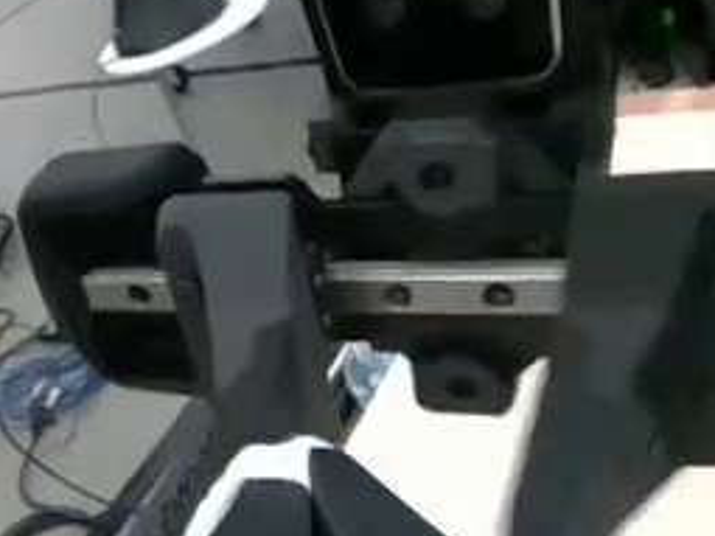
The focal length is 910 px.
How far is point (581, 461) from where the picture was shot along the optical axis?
0.148 meters

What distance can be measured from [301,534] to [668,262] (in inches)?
4.03

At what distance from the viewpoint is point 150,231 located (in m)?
0.204

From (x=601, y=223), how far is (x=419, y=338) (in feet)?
0.161

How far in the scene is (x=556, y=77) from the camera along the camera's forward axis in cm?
18.7

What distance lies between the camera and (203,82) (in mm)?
3784

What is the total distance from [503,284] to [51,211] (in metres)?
0.100

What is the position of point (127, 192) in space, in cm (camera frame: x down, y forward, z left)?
(-1.7, 20.0, 5.2)

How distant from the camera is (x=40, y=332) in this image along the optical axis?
2.651 metres

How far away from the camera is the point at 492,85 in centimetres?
19.0

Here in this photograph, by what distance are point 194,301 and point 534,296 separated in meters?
0.069

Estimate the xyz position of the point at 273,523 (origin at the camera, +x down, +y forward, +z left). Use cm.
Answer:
(2.3, 8.0, 0.8)

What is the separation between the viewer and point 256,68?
3731 millimetres

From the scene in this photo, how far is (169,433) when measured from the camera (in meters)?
2.093

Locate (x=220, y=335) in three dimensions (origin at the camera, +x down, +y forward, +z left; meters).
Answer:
(0.014, 0.183, 0.029)

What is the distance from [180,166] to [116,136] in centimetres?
356.4

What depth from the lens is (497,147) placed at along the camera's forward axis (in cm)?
19.2

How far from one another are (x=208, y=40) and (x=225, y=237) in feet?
6.424
